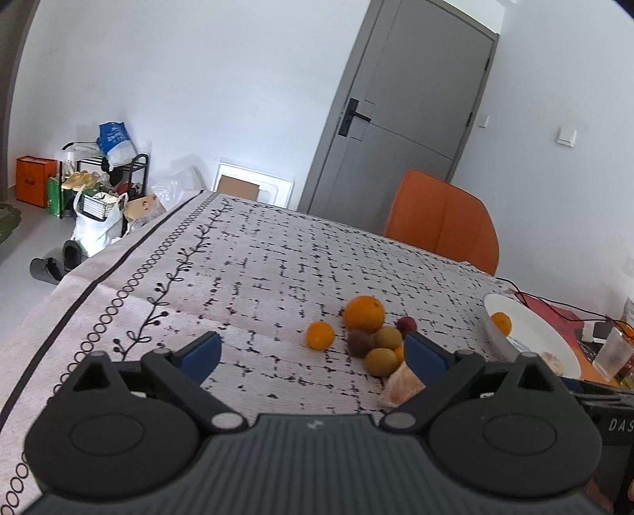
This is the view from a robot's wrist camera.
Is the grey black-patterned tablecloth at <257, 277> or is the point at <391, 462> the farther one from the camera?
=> the grey black-patterned tablecloth at <257, 277>
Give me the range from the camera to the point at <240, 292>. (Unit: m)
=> about 0.277 m
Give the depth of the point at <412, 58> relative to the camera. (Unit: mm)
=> about 1384 mm
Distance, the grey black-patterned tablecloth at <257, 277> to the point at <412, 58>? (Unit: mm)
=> about 1767 mm
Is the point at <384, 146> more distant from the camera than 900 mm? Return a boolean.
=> true
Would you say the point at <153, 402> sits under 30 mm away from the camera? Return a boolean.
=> false
